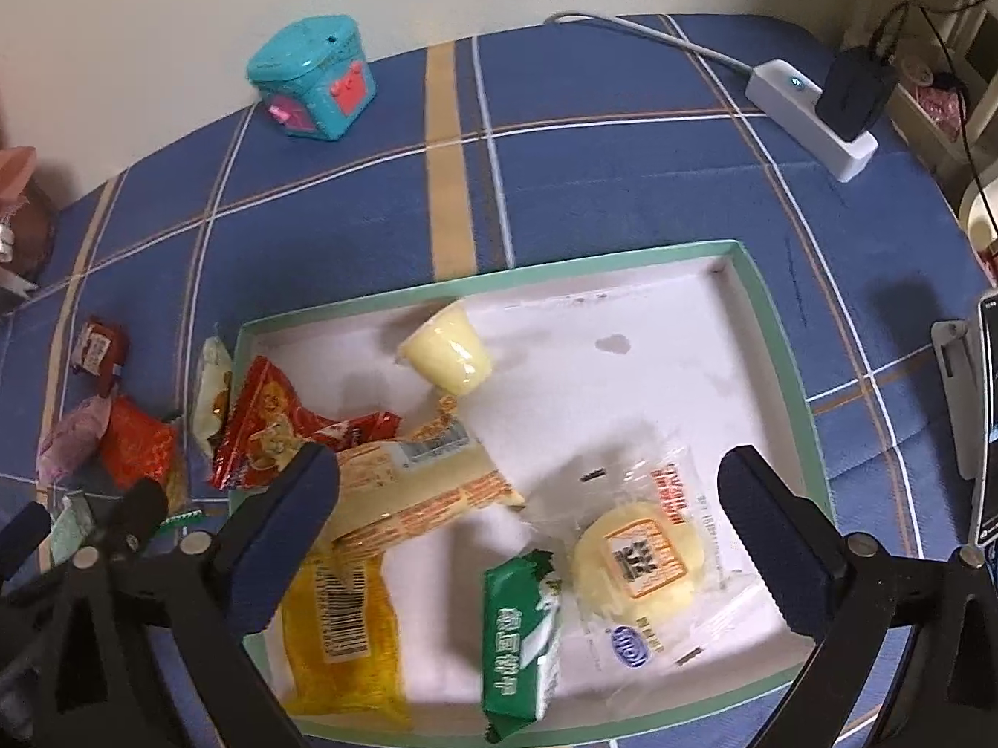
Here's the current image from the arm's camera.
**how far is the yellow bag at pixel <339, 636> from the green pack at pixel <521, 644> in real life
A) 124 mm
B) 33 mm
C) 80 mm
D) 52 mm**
C

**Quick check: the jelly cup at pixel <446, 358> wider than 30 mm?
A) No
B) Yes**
B

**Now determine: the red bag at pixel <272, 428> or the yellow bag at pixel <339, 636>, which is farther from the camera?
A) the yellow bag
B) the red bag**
B

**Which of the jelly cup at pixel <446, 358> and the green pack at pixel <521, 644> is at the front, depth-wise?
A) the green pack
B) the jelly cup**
A

